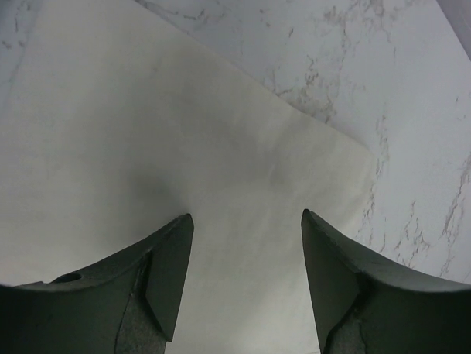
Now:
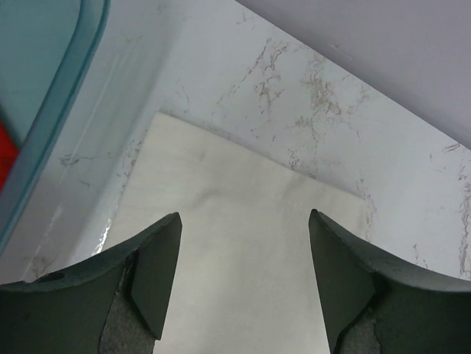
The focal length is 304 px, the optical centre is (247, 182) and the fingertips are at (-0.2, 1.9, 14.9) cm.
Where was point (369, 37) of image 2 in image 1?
out of view
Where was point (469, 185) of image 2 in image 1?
out of view
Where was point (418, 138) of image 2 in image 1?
[452, 73]
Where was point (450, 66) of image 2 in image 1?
out of view
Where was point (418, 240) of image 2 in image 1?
[417, 197]
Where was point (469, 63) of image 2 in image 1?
out of view
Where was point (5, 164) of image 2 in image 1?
out of view
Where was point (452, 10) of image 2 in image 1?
out of view
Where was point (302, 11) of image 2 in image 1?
out of view
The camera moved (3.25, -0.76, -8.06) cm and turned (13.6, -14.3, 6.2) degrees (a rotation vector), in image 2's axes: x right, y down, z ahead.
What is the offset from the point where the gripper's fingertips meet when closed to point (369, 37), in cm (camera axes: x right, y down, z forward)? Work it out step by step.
Match in image 1: out of view, so can't triangulate
Estimated depth ≈ 20.5 cm
Right of the camera = (x − centre x) × depth / focal length = (369 − 247) × 20.5 / 304 = 8.2 cm
Down from the camera = (y − centre y) × depth / focal length = (37 − 182) × 20.5 / 304 = -9.8 cm
Offset = (right, down, depth) − fingertips = (8.2, -9.8, 20.5) − (-0.2, 1.9, 14.9) = (8.4, -11.7, 5.6) cm
If I closed now, would that point be between the fingertips? no
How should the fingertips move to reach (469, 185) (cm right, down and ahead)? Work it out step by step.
Match in image 1: out of view, so can't triangulate
Estimated depth ≈ 26.5 cm
Right of the camera ≈ 19.6 cm
Down from the camera ≈ 0.2 cm
Offset = (right, down, depth) − fingertips = (19.6, 0.2, 26.5) − (-0.2, 1.9, 14.9) = (19.8, -1.7, 11.6) cm
If I closed now, would that point be between the fingertips? no
